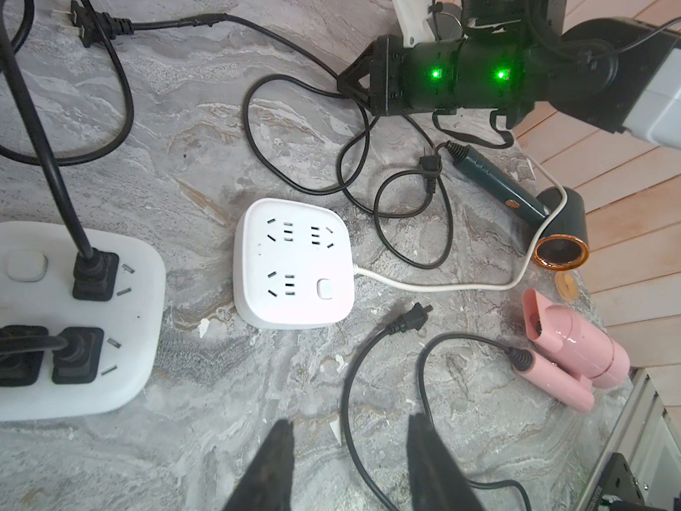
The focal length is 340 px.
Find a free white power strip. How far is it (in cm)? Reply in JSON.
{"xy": [296, 305], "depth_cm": 25.6}
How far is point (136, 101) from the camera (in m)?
0.274
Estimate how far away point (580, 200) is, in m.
0.516
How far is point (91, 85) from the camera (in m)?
0.259
